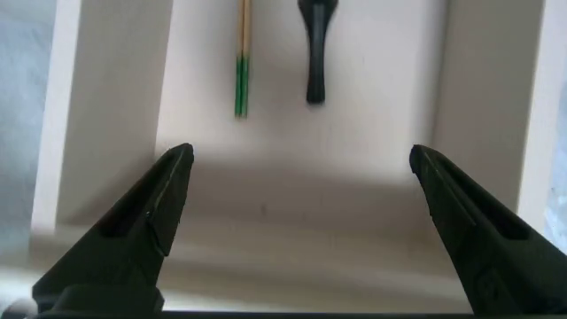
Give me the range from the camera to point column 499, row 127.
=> From the lens, point column 499, row 127 is about 20.5 cm away.
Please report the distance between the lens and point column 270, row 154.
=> Relative to the camera, point column 270, row 154 sits at a depth of 34.5 cm.
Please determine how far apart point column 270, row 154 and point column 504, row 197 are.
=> The distance separating point column 270, row 154 and point column 504, row 197 is roughly 22.5 cm.
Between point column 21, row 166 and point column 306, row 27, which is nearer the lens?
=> Comparing point column 306, row 27 and point column 21, row 166, the smaller distance from the camera belongs to point column 306, row 27.
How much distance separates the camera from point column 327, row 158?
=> From the look of it, point column 327, row 158 is 34.2 cm from the camera.
